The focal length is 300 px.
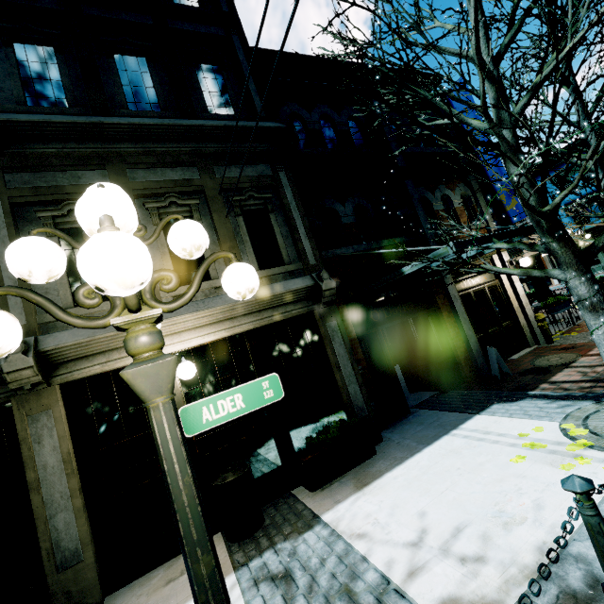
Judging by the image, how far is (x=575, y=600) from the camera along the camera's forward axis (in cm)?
226

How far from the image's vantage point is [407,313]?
8164 millimetres

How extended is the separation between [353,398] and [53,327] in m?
5.44

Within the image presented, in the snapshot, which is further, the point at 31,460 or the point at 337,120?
the point at 337,120

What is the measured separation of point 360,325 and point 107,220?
6754mm

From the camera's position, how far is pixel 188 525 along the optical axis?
4.93 ft

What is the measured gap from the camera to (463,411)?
21.0 feet

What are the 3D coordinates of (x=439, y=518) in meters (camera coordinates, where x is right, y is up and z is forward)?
(1.61, -2.54, 3.55)

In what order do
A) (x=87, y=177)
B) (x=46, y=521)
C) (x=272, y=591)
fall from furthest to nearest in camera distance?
(x=87, y=177) > (x=46, y=521) > (x=272, y=591)

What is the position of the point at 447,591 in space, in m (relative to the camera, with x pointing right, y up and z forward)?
(1.28, -2.54, 2.65)

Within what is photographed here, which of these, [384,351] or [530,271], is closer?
[530,271]

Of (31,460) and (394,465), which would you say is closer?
(31,460)

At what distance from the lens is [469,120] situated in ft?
15.5

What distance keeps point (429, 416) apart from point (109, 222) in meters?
7.19

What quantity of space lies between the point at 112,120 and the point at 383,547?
7737 millimetres

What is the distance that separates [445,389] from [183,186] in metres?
7.86

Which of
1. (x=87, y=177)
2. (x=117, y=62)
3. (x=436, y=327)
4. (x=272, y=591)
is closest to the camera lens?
(x=272, y=591)

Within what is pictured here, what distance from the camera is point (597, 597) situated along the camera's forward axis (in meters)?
2.23

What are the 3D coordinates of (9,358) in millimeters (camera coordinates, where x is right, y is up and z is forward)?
(-3865, -743, 3996)

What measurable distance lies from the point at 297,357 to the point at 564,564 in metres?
4.41

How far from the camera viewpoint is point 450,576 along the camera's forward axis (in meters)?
2.78

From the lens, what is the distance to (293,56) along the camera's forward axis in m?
8.05

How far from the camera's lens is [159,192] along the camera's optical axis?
5730mm
